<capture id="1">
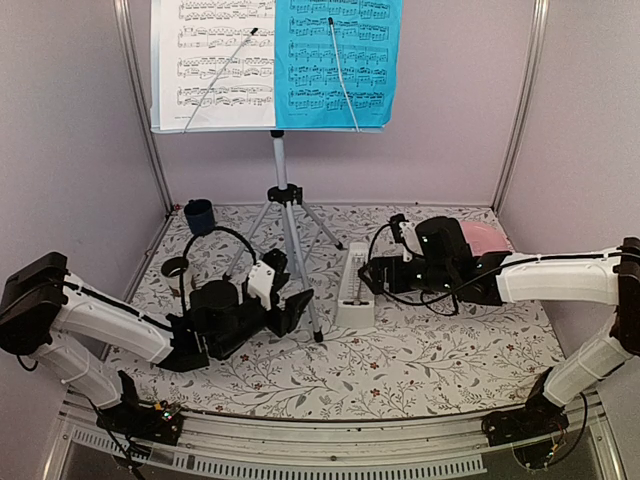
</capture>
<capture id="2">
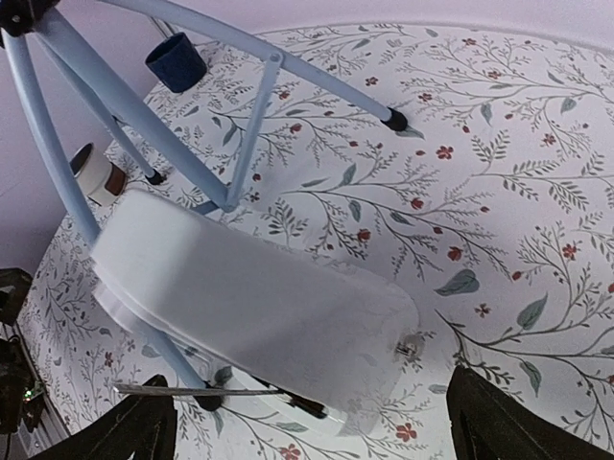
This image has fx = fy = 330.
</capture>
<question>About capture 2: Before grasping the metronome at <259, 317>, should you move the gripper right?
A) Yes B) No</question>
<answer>B</answer>
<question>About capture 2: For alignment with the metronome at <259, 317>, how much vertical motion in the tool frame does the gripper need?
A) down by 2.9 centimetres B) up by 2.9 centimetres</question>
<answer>B</answer>
